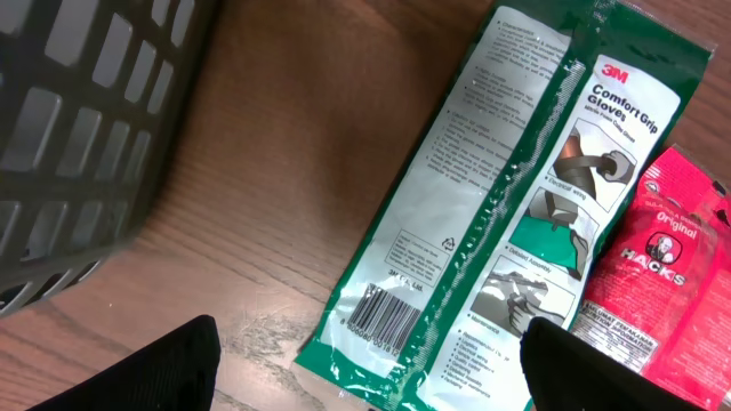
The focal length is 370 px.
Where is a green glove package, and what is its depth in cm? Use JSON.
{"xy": [577, 80], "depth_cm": 22.2}
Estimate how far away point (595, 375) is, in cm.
6.6
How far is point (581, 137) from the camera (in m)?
0.220
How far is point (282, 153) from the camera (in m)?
0.233
